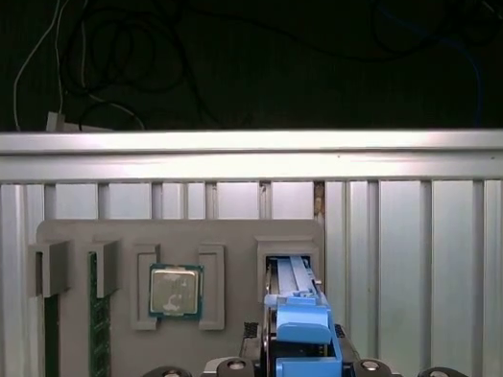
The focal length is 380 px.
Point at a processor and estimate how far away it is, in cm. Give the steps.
Pixel: (175, 293)
Edges: (149, 289), (201, 292)
Size in pixels = √((201 - 149)² + (292 - 289)²) = 52 px
Actual size ≈ 3.6 cm
Distance from the camera = focal length × actual size / size in pixels = 380 × 3.6 / 52 = 26.3 cm
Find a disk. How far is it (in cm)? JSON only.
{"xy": [298, 288], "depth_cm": 17.5}
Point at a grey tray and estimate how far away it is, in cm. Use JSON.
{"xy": [236, 235], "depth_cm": 27.3}
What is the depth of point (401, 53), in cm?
112.6
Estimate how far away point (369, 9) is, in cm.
111.9
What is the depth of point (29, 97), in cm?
111.4
